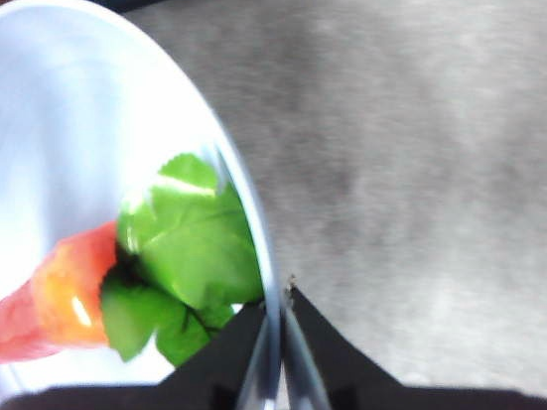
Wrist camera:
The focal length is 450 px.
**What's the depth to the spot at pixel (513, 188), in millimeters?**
160 millimeters

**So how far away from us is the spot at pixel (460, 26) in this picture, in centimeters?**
16.9 centimeters

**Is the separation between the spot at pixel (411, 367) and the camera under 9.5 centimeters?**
nope

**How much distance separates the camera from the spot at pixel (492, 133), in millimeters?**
163 millimeters

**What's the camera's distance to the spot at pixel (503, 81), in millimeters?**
161 millimeters

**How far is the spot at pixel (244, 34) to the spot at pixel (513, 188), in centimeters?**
14.2 centimeters

